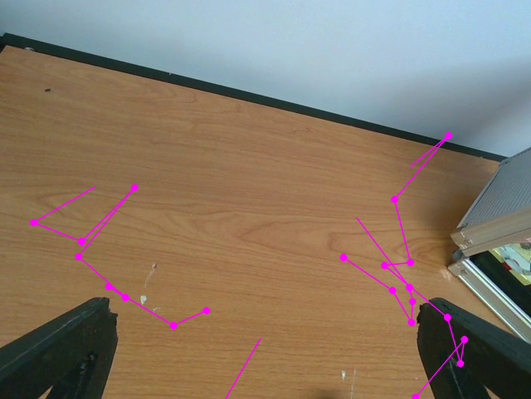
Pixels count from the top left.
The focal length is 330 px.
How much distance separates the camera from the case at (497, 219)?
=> 34.9 cm.
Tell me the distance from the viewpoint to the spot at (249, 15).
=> 39.2 cm.
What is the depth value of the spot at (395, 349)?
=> 34.4 cm.
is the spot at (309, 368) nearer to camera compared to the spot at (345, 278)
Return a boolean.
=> True
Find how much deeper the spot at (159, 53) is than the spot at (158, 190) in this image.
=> 8.7 cm.
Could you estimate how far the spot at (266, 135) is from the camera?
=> 44.3 cm.
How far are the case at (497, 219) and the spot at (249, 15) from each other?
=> 36.8 cm.
